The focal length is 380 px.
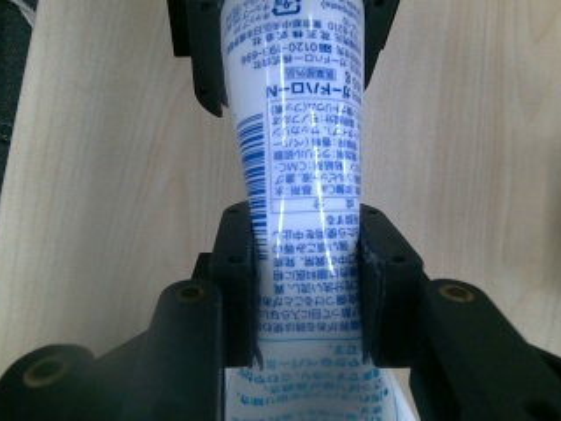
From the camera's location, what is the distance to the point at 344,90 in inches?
2.93

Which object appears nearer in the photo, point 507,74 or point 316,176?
point 316,176

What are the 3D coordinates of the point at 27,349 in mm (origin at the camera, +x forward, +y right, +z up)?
(154, -106, -58)

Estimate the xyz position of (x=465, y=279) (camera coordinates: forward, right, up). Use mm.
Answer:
(187, 89, -34)

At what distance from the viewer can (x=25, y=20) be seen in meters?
0.211

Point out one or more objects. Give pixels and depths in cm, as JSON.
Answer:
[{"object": "tube", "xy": [302, 132], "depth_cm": 7.0}]

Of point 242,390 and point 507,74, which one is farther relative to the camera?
point 507,74

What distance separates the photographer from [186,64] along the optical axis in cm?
17.0

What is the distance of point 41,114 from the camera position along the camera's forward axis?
0.519 ft

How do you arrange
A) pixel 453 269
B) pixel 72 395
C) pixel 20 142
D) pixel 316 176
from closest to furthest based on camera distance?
pixel 72 395, pixel 316 176, pixel 20 142, pixel 453 269

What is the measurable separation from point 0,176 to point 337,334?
22.0 cm

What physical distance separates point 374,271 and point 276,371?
0.094 feet

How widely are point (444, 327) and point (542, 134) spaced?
181 millimetres

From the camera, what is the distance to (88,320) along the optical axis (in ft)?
0.521

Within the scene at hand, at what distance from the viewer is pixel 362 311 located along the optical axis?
0.078 meters

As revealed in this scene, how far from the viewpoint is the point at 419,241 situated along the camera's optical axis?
7.27 inches

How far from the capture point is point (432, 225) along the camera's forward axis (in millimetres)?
186

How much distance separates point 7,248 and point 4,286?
0.016 meters
